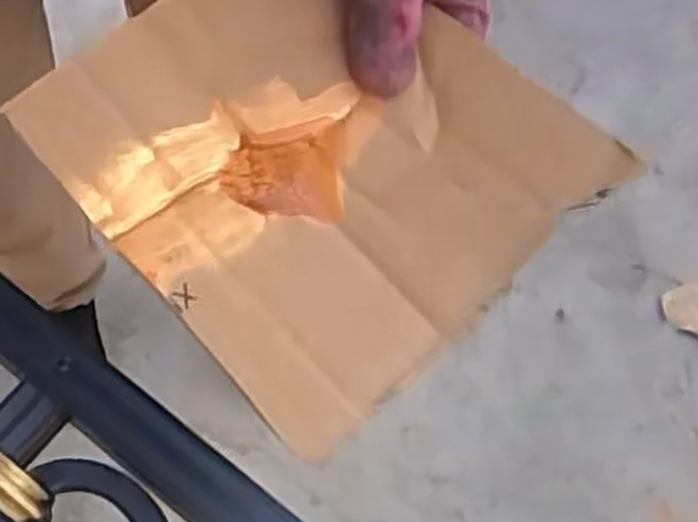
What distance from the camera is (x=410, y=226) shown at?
0.303m

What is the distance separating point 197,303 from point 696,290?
3.433ft

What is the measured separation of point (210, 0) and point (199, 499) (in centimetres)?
22.3

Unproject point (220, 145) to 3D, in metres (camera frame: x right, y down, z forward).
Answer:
(-0.044, -0.039, 0.306)

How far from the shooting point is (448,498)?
41.38 inches

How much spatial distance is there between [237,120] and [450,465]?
81.8 centimetres

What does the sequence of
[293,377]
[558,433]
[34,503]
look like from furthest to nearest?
[558,433], [34,503], [293,377]

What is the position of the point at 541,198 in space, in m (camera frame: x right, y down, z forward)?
(0.061, -0.020, 0.302)

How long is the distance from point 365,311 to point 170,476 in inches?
6.78

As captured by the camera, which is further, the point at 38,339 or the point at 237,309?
the point at 38,339

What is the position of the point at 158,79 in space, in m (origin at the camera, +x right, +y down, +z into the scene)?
(-0.066, -0.063, 0.311)

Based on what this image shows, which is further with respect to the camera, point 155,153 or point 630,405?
point 630,405

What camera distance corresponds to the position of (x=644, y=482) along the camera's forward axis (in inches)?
43.04

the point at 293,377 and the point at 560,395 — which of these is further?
the point at 560,395

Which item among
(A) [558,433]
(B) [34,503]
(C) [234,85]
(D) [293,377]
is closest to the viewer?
(D) [293,377]

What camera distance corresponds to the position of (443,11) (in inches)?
12.60

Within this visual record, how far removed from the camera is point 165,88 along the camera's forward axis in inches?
12.22

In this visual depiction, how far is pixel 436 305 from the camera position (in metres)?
0.294

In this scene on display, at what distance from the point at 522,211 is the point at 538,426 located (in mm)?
846

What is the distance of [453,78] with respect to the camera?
0.318 m

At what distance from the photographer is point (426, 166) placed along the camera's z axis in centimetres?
31.1

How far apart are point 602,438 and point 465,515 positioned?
0.193 meters

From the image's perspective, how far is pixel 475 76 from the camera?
318mm
